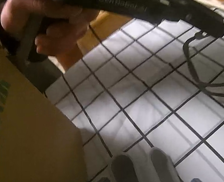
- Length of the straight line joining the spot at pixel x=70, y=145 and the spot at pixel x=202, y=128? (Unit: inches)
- 5 in
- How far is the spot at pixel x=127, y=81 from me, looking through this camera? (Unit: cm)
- 27 cm
